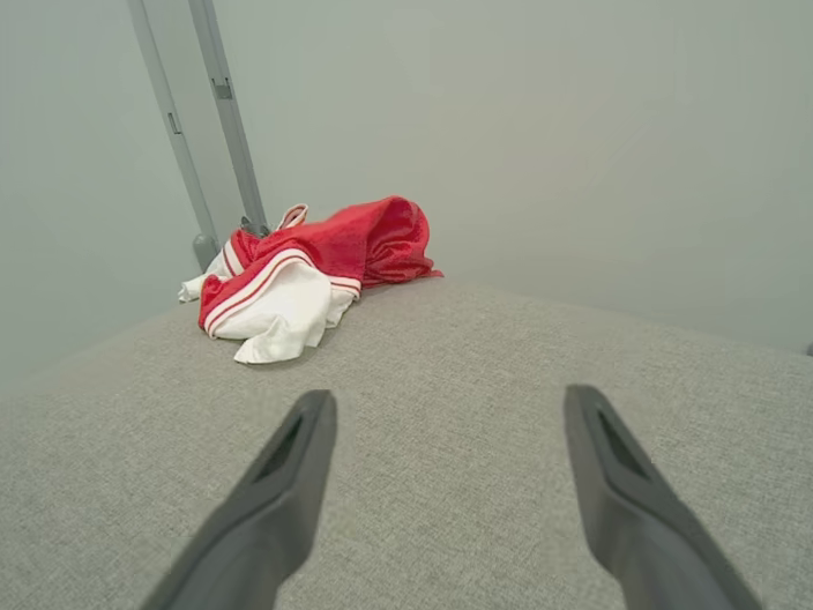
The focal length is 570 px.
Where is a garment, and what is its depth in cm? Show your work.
Position in the image: (320, 258)
Edges: (205, 332), (415, 204)
Size in pixels = sqrt((415 - 205)^2 + (332 - 204)^2) = 246 px
Real size: about 20.8 cm
Depth = focal length * real size / size in pixels = 570 * 20.8 / 246 = 48.2 cm
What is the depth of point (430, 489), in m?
0.267
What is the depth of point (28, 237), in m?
0.851
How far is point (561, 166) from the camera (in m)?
0.690
